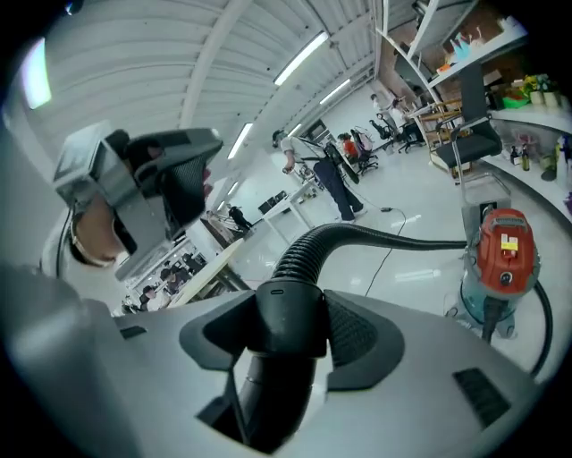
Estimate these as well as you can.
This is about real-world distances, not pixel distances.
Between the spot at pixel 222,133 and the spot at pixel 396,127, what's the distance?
14.0 feet

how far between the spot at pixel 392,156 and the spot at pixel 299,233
10.9 feet

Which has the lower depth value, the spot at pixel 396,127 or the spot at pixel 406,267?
The spot at pixel 406,267

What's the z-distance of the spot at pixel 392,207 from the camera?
4.5 feet

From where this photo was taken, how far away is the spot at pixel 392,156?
9.5 feet

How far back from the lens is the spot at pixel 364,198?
6.9 feet

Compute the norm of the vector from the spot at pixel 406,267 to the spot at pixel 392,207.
3.1 feet

